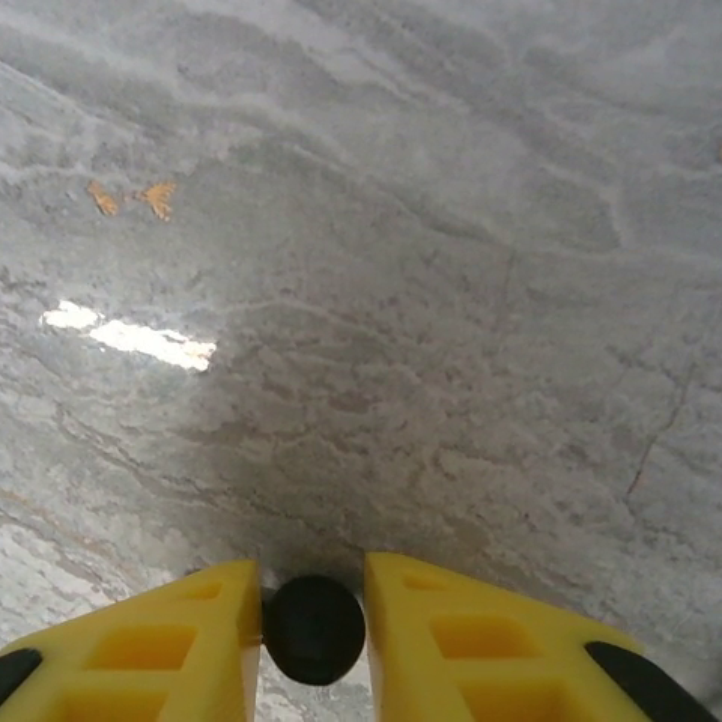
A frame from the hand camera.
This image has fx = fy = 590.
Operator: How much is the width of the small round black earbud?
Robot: Approximately 1.5 centimeters.
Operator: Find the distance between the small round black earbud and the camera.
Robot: Estimated at 8.4 centimeters.
